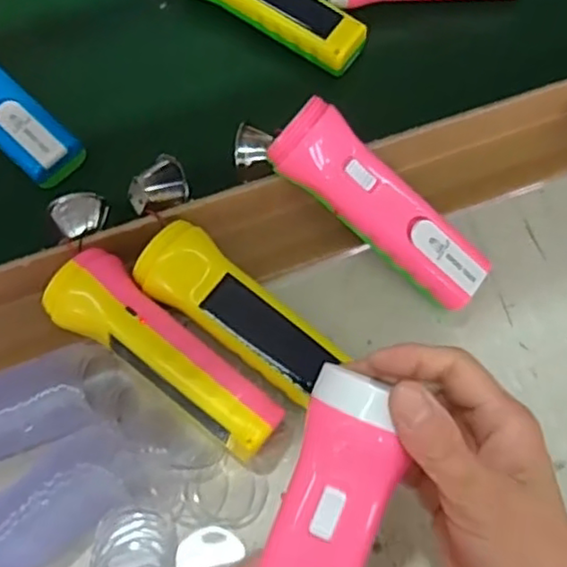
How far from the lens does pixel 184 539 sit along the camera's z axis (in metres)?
0.397

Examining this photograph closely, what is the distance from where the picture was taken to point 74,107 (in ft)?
1.669

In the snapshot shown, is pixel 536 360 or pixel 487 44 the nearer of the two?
pixel 536 360

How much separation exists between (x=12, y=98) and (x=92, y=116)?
0.187 feet

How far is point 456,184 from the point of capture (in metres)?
0.462

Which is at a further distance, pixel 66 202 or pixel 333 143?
pixel 66 202

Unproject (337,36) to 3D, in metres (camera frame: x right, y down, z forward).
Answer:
(0.041, -0.187, 0.475)

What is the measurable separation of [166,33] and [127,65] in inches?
1.78

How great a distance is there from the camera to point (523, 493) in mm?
248

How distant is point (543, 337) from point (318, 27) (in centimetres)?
28.0

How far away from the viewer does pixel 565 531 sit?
25.3cm

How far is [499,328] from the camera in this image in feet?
1.371

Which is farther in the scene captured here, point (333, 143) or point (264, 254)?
point (264, 254)

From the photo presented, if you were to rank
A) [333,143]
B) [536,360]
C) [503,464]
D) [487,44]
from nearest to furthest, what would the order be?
[503,464] → [333,143] → [536,360] → [487,44]

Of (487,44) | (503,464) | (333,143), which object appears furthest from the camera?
(487,44)

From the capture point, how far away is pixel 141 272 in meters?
0.397

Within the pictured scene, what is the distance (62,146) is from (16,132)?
3.4 centimetres

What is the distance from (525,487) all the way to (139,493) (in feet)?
0.779

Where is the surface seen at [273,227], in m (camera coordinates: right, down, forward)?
(-0.006, -0.039, 0.440)

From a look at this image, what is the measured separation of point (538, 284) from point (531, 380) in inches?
2.58

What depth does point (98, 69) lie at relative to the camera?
533 mm

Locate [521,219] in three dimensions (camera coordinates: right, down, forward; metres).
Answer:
(0.168, -0.045, 0.439)

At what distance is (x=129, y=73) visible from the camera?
52.9 centimetres
